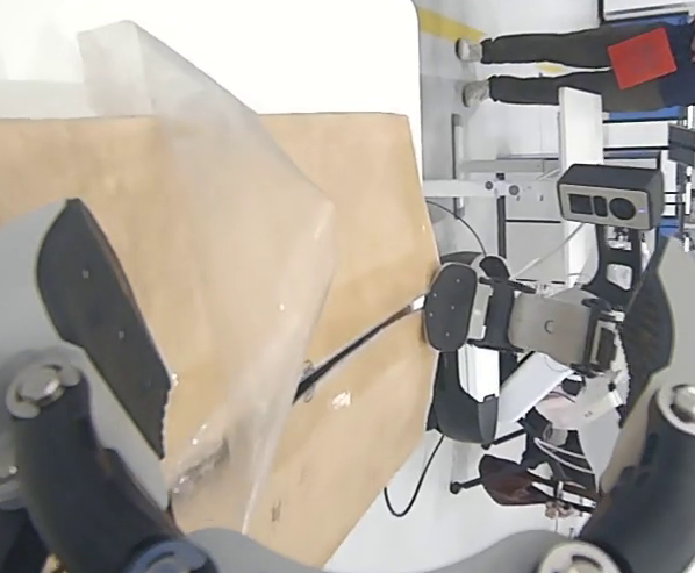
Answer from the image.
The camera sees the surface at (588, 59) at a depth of 225.6 cm.
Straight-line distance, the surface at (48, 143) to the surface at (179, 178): 4.8 cm.
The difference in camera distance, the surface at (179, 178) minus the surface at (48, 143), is 4.0 cm.
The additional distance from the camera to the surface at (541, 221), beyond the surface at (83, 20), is 273.7 cm.
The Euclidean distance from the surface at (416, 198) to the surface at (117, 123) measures 22.4 cm.
